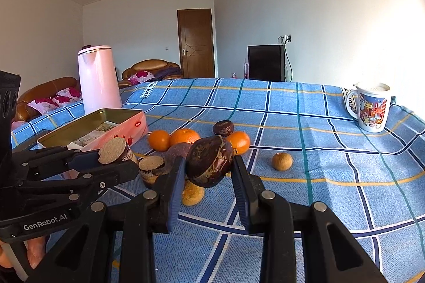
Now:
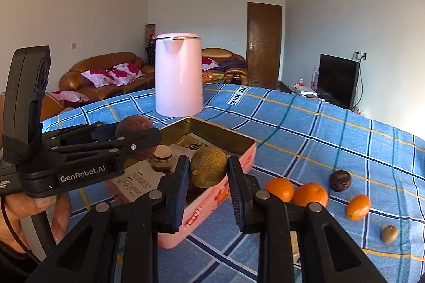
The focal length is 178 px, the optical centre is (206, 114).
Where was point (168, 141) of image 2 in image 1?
[88, 129]
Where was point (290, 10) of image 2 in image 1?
[219, 11]
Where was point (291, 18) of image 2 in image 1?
[220, 18]
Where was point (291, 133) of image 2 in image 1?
[189, 107]
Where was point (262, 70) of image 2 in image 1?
[199, 73]
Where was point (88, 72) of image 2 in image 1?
[34, 102]
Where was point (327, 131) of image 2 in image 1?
[223, 99]
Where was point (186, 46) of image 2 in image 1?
[99, 56]
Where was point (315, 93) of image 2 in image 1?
hidden
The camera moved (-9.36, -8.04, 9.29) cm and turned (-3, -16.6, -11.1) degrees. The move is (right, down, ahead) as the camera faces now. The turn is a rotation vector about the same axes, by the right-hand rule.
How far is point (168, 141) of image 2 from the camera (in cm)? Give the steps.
Match in image 1: (88, 129)
Lens distortion: too large to triangulate
Depth ≈ 32.1 cm
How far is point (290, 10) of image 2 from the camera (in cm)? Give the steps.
Match in image 1: (219, 11)
Lens distortion: too large to triangulate
Depth ≈ 318.6 cm
